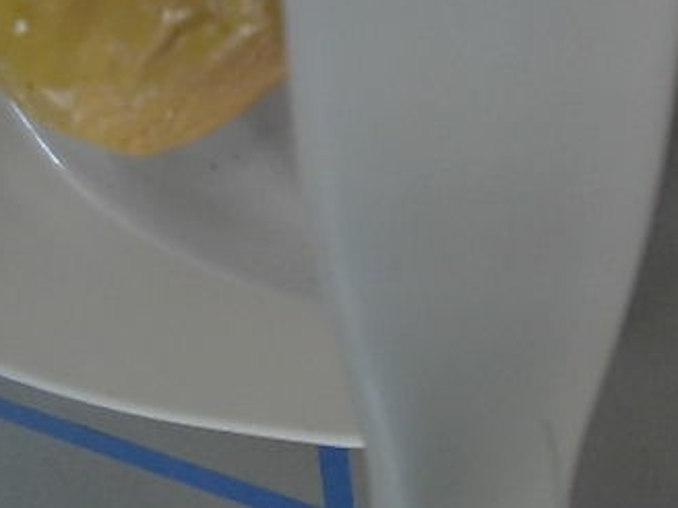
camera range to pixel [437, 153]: 0.129 metres
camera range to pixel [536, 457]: 0.133 metres
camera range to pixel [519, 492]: 0.131 metres
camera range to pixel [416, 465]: 0.133 metres
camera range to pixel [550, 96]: 0.130 metres
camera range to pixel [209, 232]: 0.232 metres
